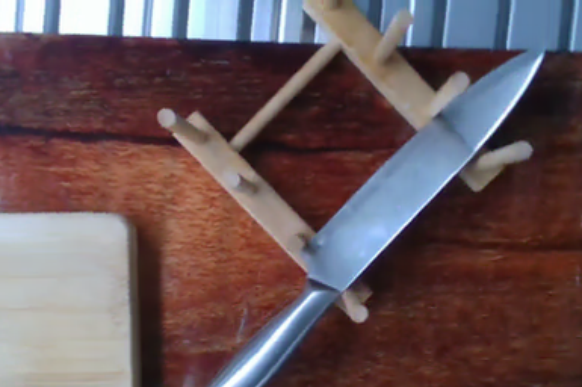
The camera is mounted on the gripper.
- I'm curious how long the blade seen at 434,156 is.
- ~18.3 centimeters.
